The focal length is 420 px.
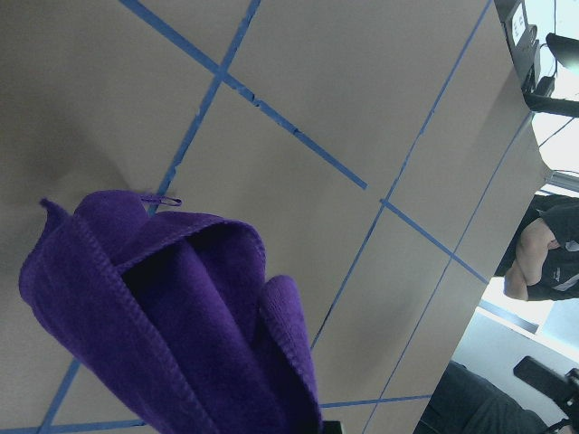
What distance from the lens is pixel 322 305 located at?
697 mm

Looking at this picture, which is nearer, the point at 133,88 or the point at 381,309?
the point at 133,88

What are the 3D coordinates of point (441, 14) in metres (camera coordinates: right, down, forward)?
(0.228, -0.310, 0.635)

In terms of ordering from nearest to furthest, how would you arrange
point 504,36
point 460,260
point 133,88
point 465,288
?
point 133,88 < point 504,36 < point 460,260 < point 465,288

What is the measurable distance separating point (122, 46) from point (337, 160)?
32.6cm

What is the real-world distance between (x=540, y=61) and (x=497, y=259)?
580 mm

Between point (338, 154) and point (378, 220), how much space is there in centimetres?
18.6

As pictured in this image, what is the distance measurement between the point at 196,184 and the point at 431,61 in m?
0.444

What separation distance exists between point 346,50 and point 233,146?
19.6 centimetres

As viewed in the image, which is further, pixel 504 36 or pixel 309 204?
pixel 504 36

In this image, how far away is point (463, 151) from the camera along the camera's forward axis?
2.826 ft

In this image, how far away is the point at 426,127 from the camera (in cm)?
72.4

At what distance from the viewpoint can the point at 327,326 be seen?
73.2 centimetres

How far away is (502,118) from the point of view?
37.10 inches

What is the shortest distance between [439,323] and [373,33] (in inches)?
33.31

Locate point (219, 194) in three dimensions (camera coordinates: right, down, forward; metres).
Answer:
(-0.078, -0.027, 0.468)

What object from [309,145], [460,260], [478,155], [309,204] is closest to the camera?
[309,145]

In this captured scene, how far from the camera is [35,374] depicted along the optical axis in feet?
1.289

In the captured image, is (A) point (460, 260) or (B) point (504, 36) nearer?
(B) point (504, 36)

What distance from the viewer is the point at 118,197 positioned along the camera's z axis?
1.035 feet

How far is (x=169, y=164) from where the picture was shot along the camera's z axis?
41.2cm

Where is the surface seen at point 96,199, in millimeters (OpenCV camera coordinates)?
(-142, -15, 308)

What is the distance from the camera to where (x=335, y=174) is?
598 millimetres
